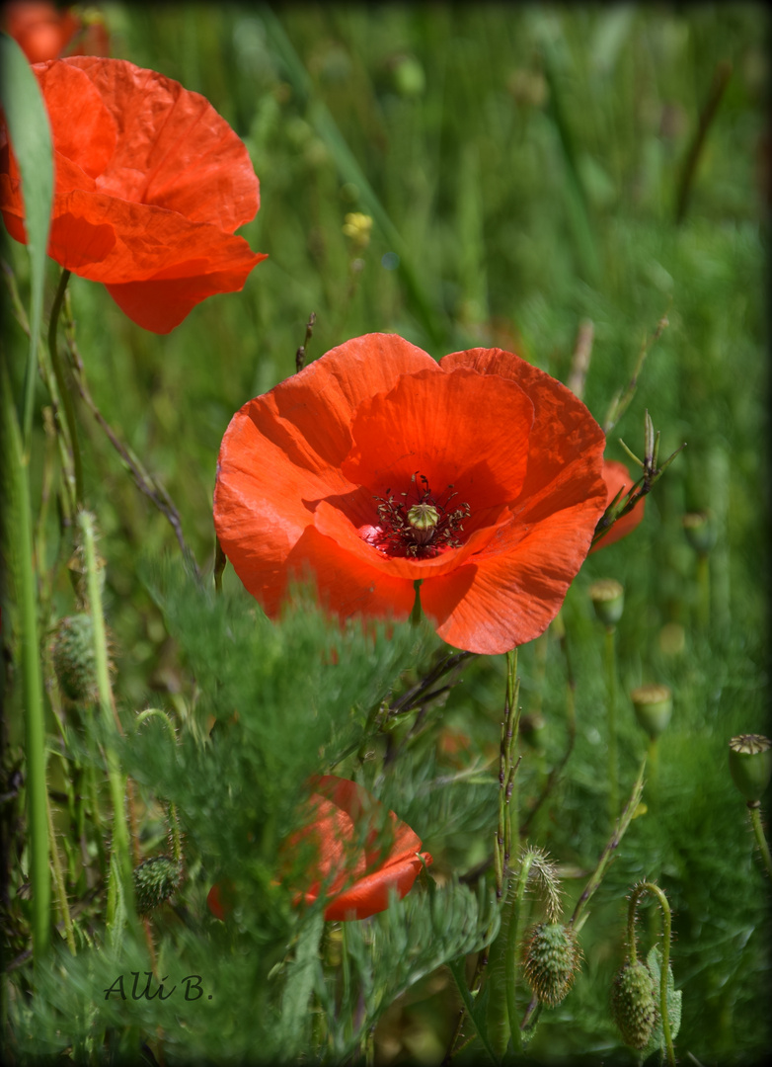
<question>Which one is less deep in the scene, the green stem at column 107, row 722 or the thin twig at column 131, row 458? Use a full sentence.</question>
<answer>Between the green stem at column 107, row 722 and the thin twig at column 131, row 458, the lens is nearest to the green stem.</answer>
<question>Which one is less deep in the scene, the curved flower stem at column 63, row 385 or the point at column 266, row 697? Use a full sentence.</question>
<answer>Between the curved flower stem at column 63, row 385 and the point at column 266, row 697, the lens is nearest to the point at column 266, row 697.</answer>
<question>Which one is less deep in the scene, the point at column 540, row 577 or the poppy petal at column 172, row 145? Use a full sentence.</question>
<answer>Between the point at column 540, row 577 and the poppy petal at column 172, row 145, the lens is nearest to the point at column 540, row 577.</answer>
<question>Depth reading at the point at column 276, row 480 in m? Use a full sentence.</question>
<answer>In camera coordinates, the point at column 276, row 480 has a depth of 0.278 metres.</answer>
